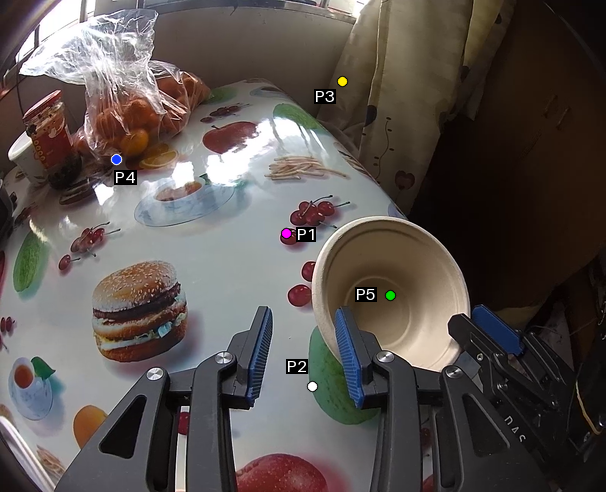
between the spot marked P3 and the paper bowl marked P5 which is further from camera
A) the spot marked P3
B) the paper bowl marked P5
A) the spot marked P3
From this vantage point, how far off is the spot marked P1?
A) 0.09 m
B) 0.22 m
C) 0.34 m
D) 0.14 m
B) 0.22 m
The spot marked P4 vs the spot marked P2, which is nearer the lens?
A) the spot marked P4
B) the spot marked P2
B) the spot marked P2
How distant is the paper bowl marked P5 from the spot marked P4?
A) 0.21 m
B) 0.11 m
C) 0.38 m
C) 0.38 m
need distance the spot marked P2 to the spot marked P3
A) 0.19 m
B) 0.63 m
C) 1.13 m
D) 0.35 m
B) 0.63 m
